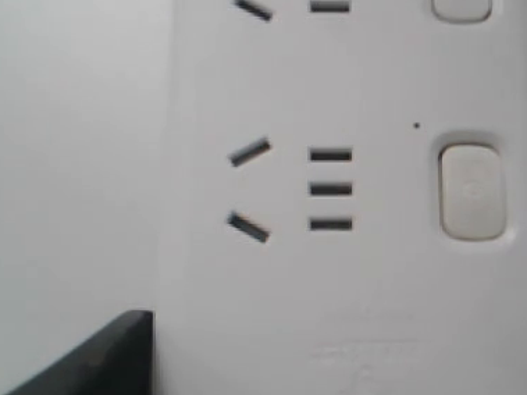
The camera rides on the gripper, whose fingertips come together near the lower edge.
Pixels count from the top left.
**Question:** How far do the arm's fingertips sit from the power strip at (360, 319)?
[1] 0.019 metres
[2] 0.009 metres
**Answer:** [1] 0.019 metres

